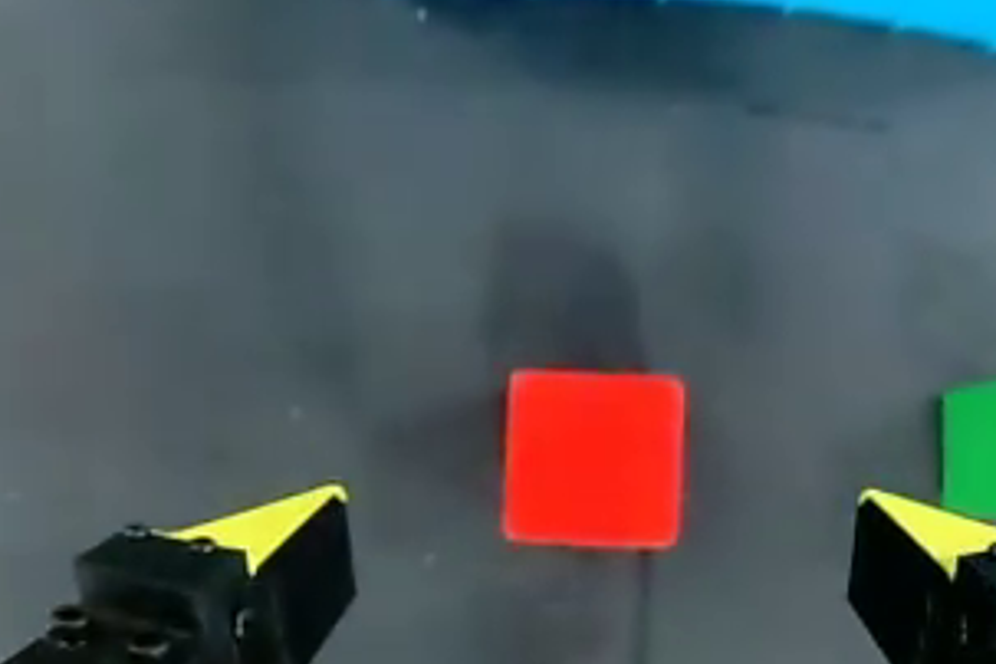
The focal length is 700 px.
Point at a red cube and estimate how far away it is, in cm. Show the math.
Pixel: (590, 435)
Edge pixels: (508, 456), (683, 463)
Size in the image = sqrt((683 - 508)^2 + (463 - 456)^2) = 175 px
Physical size: about 2.9 cm
Depth = focal length * physical size / size in the image = 700 * 2.9 / 175 = 11.6 cm
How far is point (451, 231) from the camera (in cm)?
15.1
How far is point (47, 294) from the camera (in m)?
0.135
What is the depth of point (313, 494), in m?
0.104
